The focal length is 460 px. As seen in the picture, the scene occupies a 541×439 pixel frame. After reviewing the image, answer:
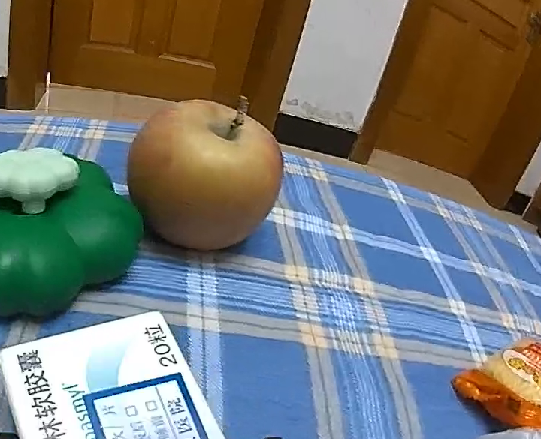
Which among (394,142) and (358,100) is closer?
(358,100)

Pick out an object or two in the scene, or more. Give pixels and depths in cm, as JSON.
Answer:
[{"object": "green flower-shaped container", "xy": [24, 239], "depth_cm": 14.5}, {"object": "apple", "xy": [204, 175], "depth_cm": 18.1}]

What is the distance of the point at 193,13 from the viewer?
1661 millimetres

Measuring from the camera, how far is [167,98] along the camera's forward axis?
183.8 centimetres

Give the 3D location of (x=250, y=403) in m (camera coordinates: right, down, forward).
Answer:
(-0.005, 0.063, 0.151)

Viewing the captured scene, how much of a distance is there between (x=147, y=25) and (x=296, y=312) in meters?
1.736

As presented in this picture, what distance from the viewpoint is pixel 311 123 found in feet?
5.873

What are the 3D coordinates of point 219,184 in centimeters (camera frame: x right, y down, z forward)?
(-2.0, -1.4, 18.2)

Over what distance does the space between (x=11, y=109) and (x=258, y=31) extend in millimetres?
968

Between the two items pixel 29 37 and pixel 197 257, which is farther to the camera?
pixel 29 37

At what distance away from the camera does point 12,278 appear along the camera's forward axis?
13.6cm

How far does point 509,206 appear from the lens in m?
2.270

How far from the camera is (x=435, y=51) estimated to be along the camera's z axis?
191.6 centimetres

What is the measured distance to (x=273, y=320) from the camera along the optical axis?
18.9cm

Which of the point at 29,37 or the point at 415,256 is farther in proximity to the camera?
the point at 29,37

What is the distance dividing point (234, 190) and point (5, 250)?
0.090 metres

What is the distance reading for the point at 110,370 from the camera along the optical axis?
109 millimetres

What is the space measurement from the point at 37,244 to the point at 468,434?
192mm
